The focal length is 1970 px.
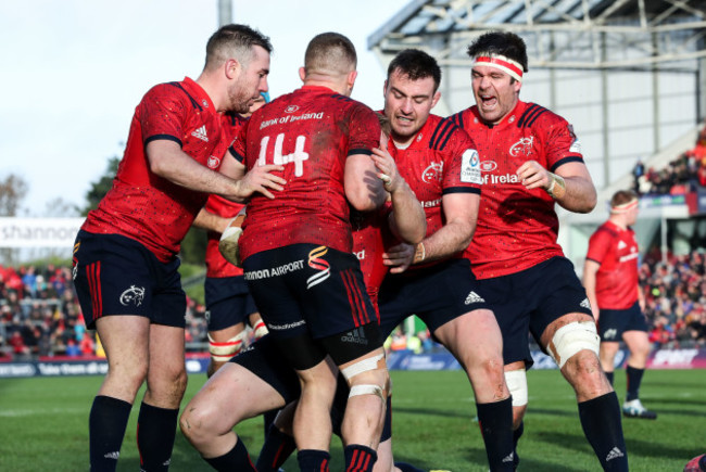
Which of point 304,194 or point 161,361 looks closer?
point 304,194

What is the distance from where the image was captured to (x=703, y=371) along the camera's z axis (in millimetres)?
47000

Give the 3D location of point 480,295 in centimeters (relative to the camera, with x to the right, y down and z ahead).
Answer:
(81, 38, 1248)

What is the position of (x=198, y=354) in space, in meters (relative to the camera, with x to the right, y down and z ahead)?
(-4.41, 3.37, 56.09)

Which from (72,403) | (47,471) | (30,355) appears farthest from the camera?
(30,355)

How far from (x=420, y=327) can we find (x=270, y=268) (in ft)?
196

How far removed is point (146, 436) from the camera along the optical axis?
11.6 metres

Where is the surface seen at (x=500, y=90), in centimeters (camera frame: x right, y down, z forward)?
(95, -94, 1276)

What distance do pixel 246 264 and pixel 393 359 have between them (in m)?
43.7

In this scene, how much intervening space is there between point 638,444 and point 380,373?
869cm

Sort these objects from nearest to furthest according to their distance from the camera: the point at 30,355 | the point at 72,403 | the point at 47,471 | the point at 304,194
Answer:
the point at 304,194
the point at 47,471
the point at 72,403
the point at 30,355

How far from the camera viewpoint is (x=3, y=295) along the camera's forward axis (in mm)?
59156

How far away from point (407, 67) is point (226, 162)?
132 centimetres

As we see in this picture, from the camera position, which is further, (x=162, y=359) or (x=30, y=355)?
(x=30, y=355)

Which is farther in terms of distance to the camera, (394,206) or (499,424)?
(499,424)

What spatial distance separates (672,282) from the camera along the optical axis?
64.9 meters

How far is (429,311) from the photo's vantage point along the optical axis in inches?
478

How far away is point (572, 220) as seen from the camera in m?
78.6

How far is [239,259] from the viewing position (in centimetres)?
1067

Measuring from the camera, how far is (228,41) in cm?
1159

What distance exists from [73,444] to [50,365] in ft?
111

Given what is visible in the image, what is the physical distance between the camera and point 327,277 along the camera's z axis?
31.1ft

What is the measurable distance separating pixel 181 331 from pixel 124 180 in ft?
3.63
